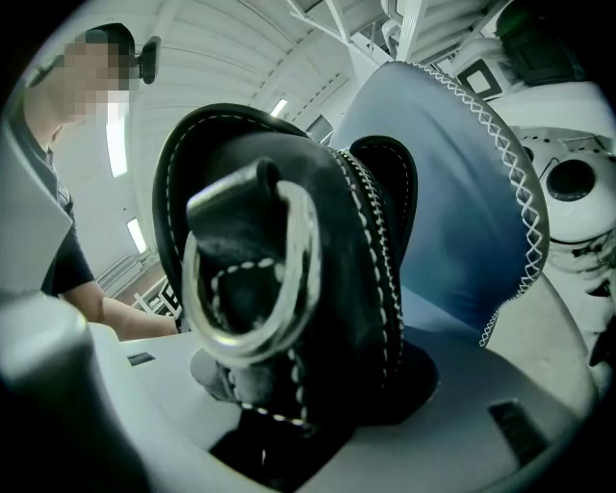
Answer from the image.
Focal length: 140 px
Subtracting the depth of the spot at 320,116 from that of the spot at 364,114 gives -3.09 metres.
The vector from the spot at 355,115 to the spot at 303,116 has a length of 4.53 metres.
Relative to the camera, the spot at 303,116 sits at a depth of 3.23 metres.
